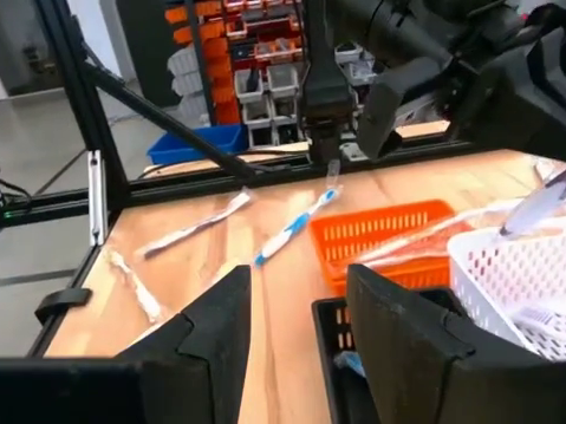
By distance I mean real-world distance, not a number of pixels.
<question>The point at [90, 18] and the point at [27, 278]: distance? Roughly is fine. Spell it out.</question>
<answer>Three hundred ninety-one centimetres</answer>
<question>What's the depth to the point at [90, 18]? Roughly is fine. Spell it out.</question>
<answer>Four hundred fifty-three centimetres</answer>
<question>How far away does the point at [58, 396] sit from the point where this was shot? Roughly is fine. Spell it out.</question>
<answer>Three centimetres</answer>
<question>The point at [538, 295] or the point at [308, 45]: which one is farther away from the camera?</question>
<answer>The point at [308, 45]</answer>
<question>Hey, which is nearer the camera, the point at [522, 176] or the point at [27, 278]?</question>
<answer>The point at [522, 176]</answer>
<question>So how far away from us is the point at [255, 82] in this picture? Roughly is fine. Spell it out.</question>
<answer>Two hundred twenty centimetres</answer>
